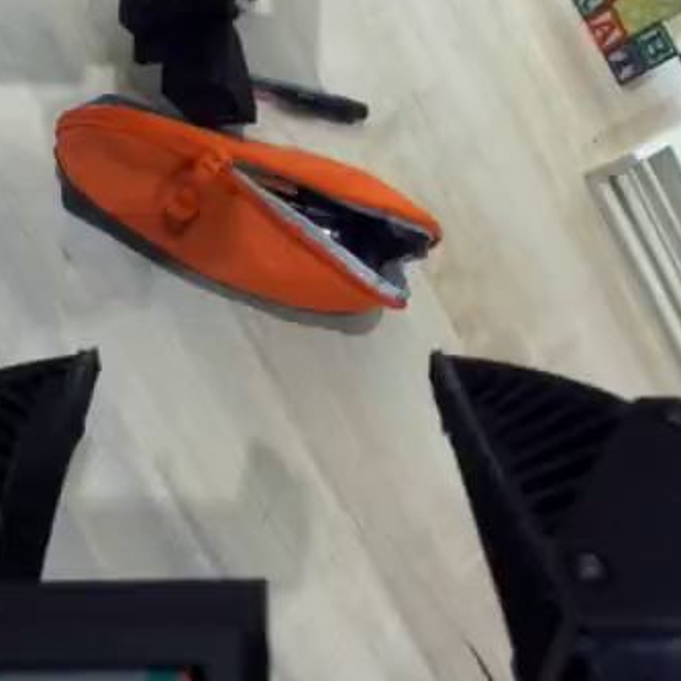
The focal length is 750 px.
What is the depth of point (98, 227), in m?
0.462
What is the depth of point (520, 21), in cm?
58.3
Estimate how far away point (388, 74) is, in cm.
54.0
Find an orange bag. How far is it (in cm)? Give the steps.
Location: (274, 219)
Opposite edges: (56, 154), (402, 262)
Span in pixels = √((402 − 56)² + (262 − 154)²) = 362 px
True span ≈ 21.0 cm
Distance from the camera = focal length × true span ÷ span in pixels = 750 × 21.0 ÷ 362 = 43.5 cm
